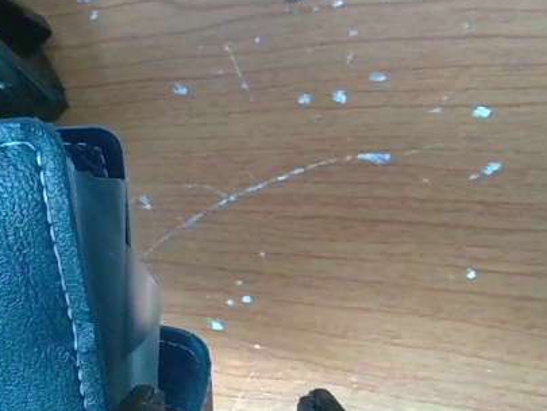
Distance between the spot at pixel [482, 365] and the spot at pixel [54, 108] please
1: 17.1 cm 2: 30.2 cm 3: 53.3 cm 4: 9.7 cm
1
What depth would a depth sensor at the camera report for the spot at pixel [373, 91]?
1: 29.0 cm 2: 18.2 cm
2
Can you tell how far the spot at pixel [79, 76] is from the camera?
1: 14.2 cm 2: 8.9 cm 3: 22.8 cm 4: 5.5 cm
3
